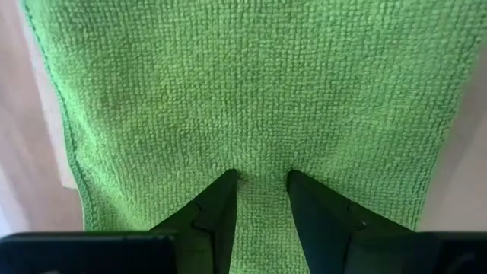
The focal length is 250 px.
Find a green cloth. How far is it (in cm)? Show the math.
Position in the image: (251, 100)
Endpoints: (65, 137), (444, 137)
Size in the image = 444 - 65 = 379 px
Actual size ≈ 14.6 cm
Distance from the camera = focal length × actual size / size in the image = 250 × 14.6 / 379 = 9.6 cm
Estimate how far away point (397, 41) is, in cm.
7.8
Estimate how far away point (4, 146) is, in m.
0.11
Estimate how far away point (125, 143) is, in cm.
9.9
